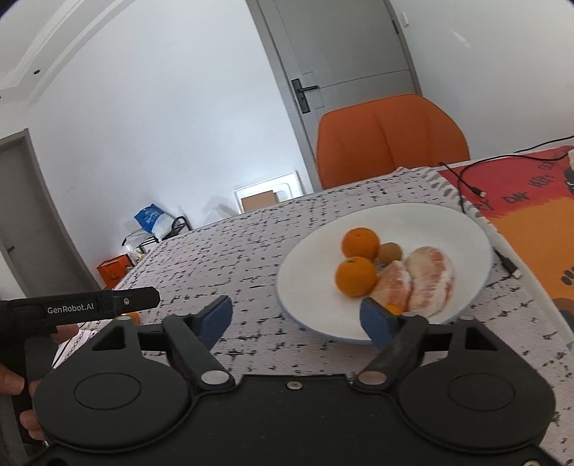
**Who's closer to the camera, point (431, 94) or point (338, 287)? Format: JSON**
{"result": "point (338, 287)"}

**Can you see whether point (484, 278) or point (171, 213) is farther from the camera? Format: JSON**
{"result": "point (171, 213)"}

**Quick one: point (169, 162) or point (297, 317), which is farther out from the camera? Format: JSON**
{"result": "point (169, 162)"}

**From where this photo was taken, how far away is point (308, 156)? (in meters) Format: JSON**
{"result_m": 1.71}

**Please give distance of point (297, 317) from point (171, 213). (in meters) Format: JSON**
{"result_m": 2.08}

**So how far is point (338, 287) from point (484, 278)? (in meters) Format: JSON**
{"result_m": 0.13}

